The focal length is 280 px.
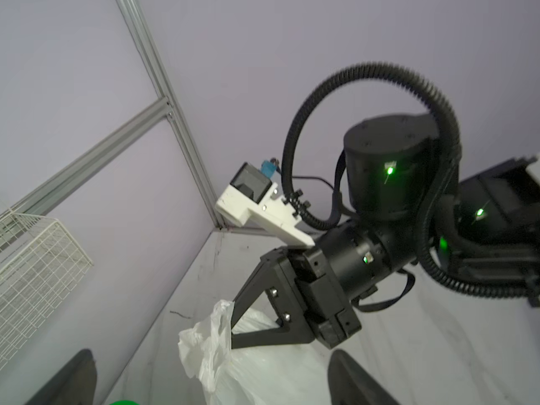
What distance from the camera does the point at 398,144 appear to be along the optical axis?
21.9cm

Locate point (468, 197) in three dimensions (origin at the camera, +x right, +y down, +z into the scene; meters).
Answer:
(0.138, -0.003, 0.236)

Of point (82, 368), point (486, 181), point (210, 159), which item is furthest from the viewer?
point (210, 159)

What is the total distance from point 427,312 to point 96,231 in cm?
63.6

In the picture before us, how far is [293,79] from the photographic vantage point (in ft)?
1.955

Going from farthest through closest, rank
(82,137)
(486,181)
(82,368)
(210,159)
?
1. (210,159)
2. (82,137)
3. (486,181)
4. (82,368)

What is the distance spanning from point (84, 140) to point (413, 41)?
0.601 meters

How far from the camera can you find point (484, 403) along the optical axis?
44.3 centimetres

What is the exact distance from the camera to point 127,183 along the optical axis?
597mm

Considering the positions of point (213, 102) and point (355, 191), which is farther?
point (213, 102)

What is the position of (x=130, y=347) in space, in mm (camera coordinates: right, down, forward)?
(-324, 314, 600)

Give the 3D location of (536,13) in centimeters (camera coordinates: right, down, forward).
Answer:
(34.7, -23.7, 46.2)

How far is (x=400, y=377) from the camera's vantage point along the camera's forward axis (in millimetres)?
480

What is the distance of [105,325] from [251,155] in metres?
0.504

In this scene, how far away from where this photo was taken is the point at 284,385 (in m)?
0.248

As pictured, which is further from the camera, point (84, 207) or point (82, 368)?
point (84, 207)

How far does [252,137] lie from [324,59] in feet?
0.741

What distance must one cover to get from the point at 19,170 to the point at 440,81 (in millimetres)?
711

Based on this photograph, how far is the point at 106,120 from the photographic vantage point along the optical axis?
0.543m

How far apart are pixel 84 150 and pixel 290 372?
1.672 feet

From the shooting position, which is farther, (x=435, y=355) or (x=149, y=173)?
(x=149, y=173)

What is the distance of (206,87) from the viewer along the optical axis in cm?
65.8

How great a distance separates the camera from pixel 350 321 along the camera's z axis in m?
0.215
